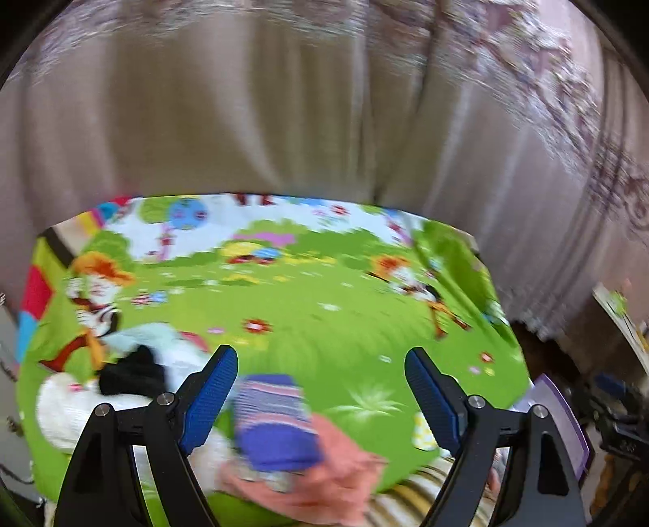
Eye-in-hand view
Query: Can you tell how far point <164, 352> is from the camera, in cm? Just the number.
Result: 19.7
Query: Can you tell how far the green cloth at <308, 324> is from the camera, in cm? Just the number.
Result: 36.7
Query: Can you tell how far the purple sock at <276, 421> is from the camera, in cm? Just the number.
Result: 19.1
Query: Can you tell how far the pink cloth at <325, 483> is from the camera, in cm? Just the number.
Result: 15.8
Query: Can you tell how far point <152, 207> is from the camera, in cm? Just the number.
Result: 48.1
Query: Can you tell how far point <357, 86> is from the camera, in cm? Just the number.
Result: 41.6
